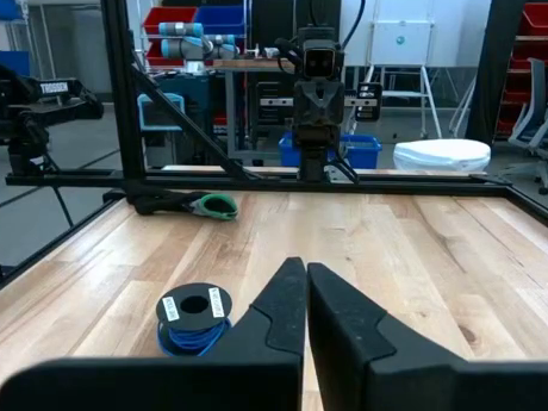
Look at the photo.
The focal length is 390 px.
To centre the small dark spool @ [190, 296], which direction would be counterproductive to pan, left or right?
Right
For someone facing the lens head-on, which arm, left or right, could reach the small dark spool @ [190, 296] without crossing their body?
Right
